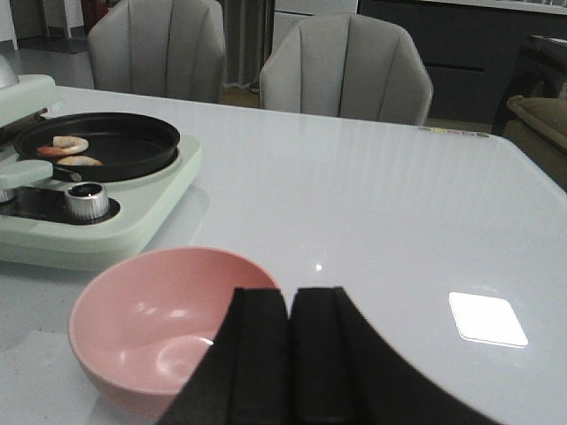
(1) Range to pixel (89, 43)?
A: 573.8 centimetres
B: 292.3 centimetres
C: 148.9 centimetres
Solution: C
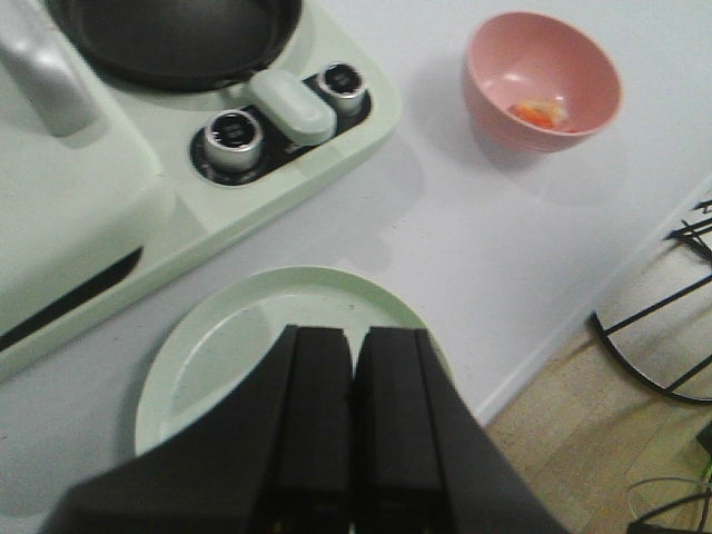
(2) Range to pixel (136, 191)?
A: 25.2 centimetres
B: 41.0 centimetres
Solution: A
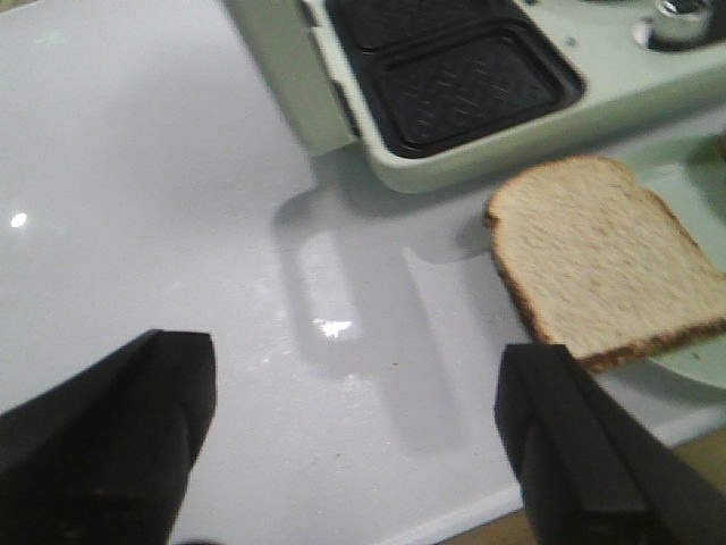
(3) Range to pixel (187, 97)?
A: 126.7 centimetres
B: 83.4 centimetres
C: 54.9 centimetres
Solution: C
